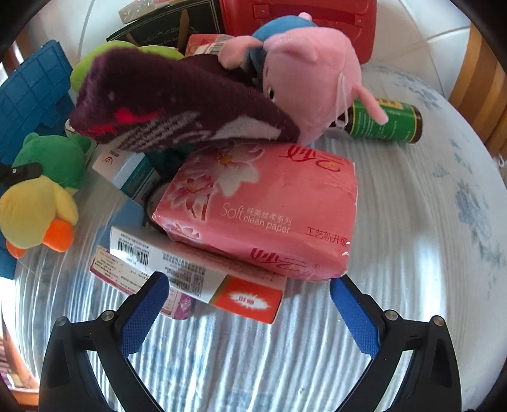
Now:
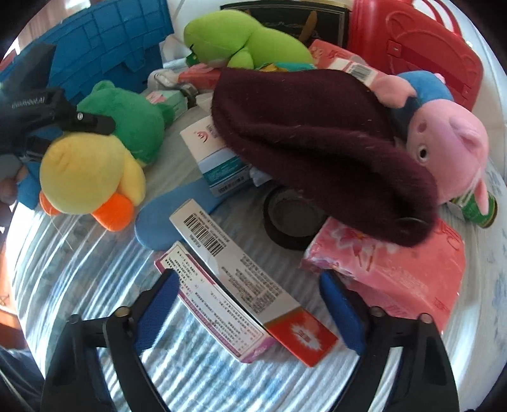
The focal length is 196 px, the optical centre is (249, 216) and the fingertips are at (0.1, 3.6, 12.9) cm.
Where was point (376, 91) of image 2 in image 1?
[221, 59]
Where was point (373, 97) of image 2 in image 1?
[221, 66]
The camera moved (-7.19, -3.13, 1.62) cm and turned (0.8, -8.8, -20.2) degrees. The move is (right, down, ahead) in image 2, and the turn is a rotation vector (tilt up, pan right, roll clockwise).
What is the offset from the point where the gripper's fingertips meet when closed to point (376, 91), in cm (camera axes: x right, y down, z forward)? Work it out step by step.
Same point in image 1: (221, 59)
Lens distortion: too large to triangulate
Depth: about 13.3 cm
Right of the camera: about 12.6 cm
Down from the camera: about -12.4 cm
From the fingertips = (right, down, depth) - fingertips = (12.6, -12.4, 13.3) - (0.1, 3.6, 12.9) = (12.5, -16.0, 0.4) cm
Between the fingers? no
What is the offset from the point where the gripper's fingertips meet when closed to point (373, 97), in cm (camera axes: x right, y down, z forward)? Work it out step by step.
Same point in image 1: (221, 66)
Lens distortion: too large to triangulate
Depth: about 13.6 cm
Right of the camera: about 12.1 cm
Down from the camera: about -11.7 cm
From the fingertips = (right, down, depth) - fingertips = (12.1, -11.7, 13.6) - (0.1, 3.6, 12.9) = (12.0, -15.3, 0.7) cm
Between the fingers? no
